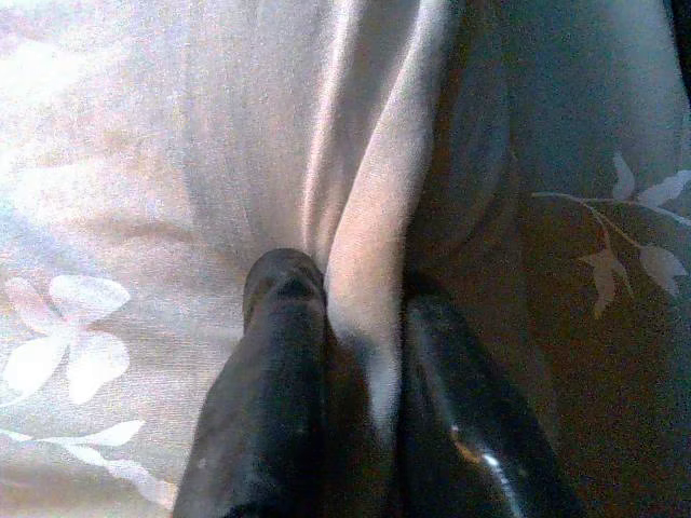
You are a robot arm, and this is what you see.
camera to the surface at 121,432 distance pls
[cm] Use a full sentence.
The surface at 121,432 is at a depth of 10.1 cm.

What is the depth value of the surface at 176,328 (cm)? Use a full sentence.
Measured from the camera, the surface at 176,328 is 10.0 cm away.

Judge whether the surface at 207,195 lies more than 4.7 cm away from the camera. Reply YES or NO.
YES

Depth estimate for the surface at 451,430, please. [cm] Use a full sentence.
The image puts the surface at 451,430 at a depth of 5.6 cm.

Quick one: depth of the surface at 63,406 (cm)? Use a full sentence.
The image puts the surface at 63,406 at a depth of 10.4 cm.

What's the distance to the surface at 131,362 from the camera position (cm)? Use a full sentence.
From the viewpoint of this photo, the surface at 131,362 is 10.2 cm away.

What is the depth value of the surface at 225,325 (cm)? Use a full sentence.
The surface at 225,325 has a depth from the camera of 9.8 cm.

Can you estimate how far the surface at 451,430 is from the surface at 207,195 (cm)? Use a full sentence.
The direct distance between the surface at 207,195 and the surface at 451,430 works out to 7.0 cm.

